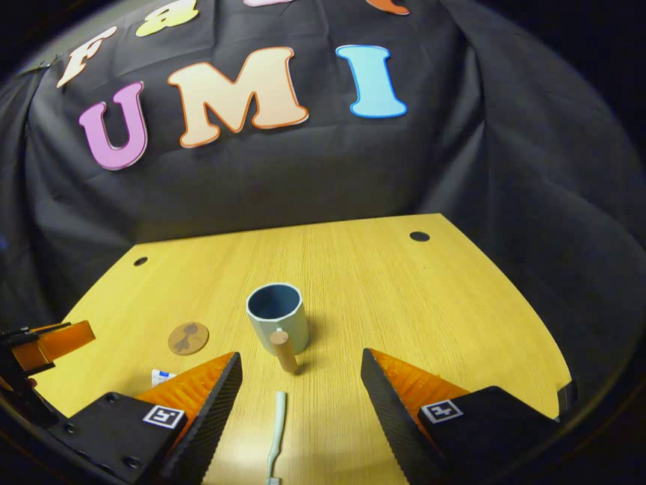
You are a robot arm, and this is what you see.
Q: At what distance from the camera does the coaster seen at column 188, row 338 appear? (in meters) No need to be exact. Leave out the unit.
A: 0.34
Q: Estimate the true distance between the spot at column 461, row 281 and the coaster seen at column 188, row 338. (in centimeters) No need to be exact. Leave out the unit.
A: 51
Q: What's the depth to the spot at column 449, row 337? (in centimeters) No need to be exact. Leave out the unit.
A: 29
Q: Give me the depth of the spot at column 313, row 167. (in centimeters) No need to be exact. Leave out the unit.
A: 64
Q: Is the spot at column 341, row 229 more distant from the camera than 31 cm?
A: Yes
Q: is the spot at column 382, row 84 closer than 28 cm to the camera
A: No
